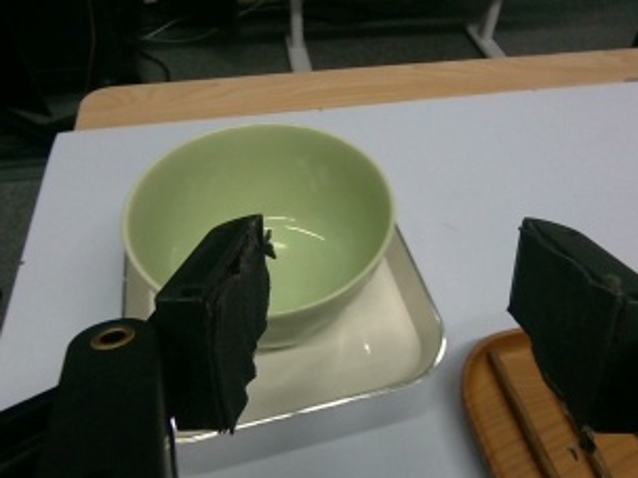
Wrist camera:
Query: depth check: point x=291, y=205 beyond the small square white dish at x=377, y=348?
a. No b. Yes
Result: b.
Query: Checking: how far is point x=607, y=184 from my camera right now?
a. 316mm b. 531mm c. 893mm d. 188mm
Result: a.
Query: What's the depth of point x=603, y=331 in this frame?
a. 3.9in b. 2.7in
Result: b.
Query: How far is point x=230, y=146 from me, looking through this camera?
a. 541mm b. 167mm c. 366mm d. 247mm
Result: d.
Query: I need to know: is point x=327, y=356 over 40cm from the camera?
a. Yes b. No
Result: b.
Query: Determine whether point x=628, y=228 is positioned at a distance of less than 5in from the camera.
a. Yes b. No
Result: b.
